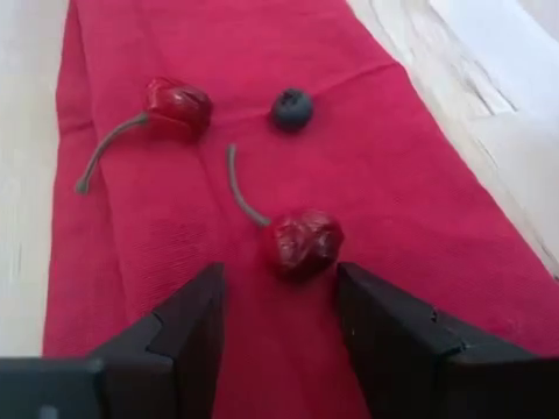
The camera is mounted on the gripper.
If you stretched a string from the stemmed cherry located at <302, 242> straight to the surface at <347, 391>, how long would it be? Reply in plain English. Close to 4.0 centimetres.
If you stretched a string from the surface at <197, 122> straight to the dark berry located at <291, 109>, how long would it be? Reply in plain English. Close to 3.4 centimetres.
If you stretched a string from the surface at <51, 164> straight to the surface at <227, 78>, how long would it be? Reply in plain English. Close to 7.3 centimetres.
If you stretched a string from the surface at <83, 157> straight to the surface at <464, 177>, how long would it be? Reply in plain English. Close to 13.3 centimetres.
Estimate the camera's range to the surface at <464, 177>. Reply in plain English. I'd estimate 13.6 centimetres.
Estimate the camera's range to the stemmed cherry located at <302, 242>. Reply in plain English. That's 10.7 centimetres.
depth from camera for the dark berry located at <291, 109>
Reply in plain English. Roughly 13.6 centimetres from the viewpoint.
